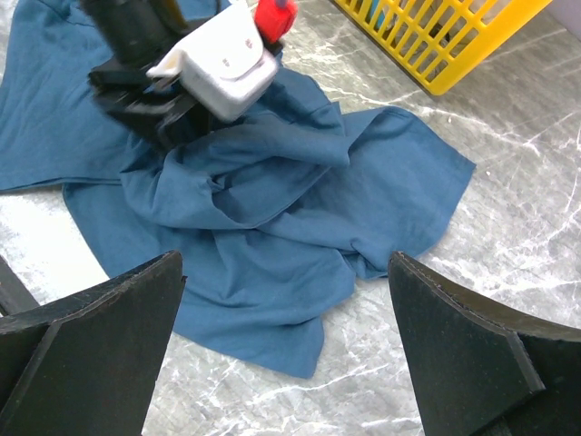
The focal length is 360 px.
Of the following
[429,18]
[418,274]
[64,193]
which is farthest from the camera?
[429,18]

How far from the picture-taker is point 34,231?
0.320m

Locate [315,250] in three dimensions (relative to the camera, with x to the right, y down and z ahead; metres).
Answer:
(0.017, 0.032, 0.336)

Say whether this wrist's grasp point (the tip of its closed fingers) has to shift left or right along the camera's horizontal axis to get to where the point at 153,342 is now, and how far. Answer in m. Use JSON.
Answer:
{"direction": "left", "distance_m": 0.043}

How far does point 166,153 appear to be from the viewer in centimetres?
29.8

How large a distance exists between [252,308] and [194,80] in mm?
196

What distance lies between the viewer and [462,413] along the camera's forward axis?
0.271 feet

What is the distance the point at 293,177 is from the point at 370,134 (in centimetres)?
11.9

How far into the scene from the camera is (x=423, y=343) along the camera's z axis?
0.356ft

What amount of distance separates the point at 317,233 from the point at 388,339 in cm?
12.3

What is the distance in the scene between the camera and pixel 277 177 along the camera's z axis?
32.4cm

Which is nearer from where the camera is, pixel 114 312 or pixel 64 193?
pixel 114 312

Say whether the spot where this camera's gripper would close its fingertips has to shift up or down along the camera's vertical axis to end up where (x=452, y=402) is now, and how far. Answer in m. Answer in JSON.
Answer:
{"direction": "down", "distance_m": 0.028}

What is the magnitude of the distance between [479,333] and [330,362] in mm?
277

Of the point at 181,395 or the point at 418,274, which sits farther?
the point at 181,395

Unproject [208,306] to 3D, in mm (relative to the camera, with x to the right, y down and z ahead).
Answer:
(-79, 80, 315)

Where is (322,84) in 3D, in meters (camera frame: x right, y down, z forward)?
(0.029, -0.152, 0.410)

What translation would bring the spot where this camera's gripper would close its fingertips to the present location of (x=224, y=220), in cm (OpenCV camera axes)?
(-5.3, -1.5, 14.0)

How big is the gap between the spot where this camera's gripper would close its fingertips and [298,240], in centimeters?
18.0

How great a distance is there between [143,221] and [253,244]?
10.3cm

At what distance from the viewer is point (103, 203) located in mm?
327

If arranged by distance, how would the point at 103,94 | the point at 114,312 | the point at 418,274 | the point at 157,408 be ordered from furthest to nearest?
the point at 157,408
the point at 103,94
the point at 418,274
the point at 114,312

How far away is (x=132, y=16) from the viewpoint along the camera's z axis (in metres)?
0.222

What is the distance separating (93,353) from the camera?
85mm

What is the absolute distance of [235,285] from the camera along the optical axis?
0.320 metres

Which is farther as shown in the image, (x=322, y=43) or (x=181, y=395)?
(x=322, y=43)

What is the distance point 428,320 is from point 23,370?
97 mm
